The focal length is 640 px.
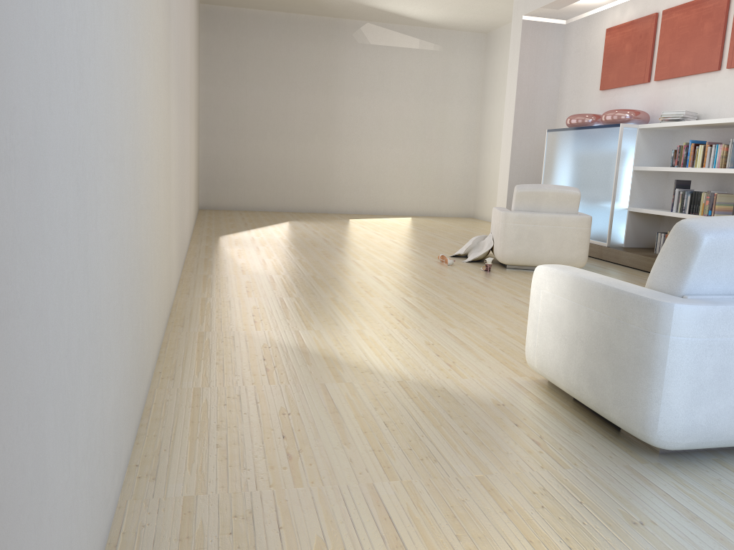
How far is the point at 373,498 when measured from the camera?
1.87 metres

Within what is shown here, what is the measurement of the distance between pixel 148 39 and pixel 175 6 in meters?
1.89

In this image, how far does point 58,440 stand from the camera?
1082mm

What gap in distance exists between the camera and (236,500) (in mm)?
1821

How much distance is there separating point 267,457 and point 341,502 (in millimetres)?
365

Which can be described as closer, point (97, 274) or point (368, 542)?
point (97, 274)

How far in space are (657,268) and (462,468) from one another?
1017 millimetres

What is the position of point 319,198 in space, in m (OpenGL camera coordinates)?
(-0.91, 1.46, -12.17)

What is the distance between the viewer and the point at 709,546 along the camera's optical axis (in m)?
1.71

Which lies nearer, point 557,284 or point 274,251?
point 557,284

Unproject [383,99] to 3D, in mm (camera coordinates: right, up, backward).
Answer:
(321, 3353, -12110)

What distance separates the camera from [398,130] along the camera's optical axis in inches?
484

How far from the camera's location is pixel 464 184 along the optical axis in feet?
42.0

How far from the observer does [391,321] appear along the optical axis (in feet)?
13.1

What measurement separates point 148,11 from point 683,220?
2141 millimetres

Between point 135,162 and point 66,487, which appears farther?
point 135,162

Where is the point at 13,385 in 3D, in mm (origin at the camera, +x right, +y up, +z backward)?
(-464, -145, -834)

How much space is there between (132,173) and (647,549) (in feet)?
6.13

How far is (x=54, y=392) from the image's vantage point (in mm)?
1051

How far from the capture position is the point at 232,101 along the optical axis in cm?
1149

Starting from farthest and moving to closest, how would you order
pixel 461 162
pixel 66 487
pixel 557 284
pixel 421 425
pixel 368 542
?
1. pixel 461 162
2. pixel 557 284
3. pixel 421 425
4. pixel 368 542
5. pixel 66 487

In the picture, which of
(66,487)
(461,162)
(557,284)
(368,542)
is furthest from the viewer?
(461,162)

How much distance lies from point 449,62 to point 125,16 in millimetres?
11201
